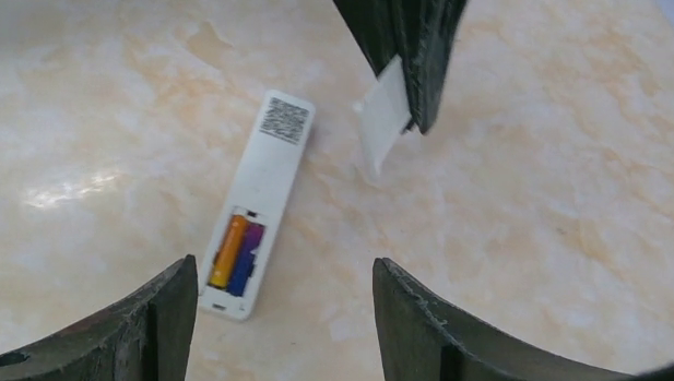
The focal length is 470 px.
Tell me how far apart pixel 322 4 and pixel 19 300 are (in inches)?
11.83

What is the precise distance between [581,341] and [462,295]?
0.09 metres

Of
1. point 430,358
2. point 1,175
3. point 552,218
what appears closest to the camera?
point 430,358

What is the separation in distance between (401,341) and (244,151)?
7.94 inches

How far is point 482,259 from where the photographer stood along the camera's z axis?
0.34 metres

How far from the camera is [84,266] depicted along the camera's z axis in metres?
0.26

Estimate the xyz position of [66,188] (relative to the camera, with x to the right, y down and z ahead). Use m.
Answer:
(-0.162, -0.002, 0.269)

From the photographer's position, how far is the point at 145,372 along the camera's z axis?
93 mm

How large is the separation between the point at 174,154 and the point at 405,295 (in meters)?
0.23

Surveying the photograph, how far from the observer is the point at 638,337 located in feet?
1.16

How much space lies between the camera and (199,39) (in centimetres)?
33.7

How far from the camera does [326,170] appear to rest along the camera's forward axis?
1.074ft

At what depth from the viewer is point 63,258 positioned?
0.834ft

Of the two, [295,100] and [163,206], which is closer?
[163,206]

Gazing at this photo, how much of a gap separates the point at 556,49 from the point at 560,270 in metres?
0.21

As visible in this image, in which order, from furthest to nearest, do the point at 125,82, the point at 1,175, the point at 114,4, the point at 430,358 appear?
the point at 114,4 > the point at 125,82 > the point at 1,175 > the point at 430,358

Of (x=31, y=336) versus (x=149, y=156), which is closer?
(x=31, y=336)

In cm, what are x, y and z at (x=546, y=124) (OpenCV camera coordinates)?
(17.2, -5.4, 40.6)

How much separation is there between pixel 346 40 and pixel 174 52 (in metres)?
0.13

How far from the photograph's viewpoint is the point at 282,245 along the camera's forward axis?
0.30 metres

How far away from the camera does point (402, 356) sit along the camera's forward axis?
0.11m

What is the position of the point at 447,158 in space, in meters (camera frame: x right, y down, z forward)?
(0.081, -0.023, 0.362)
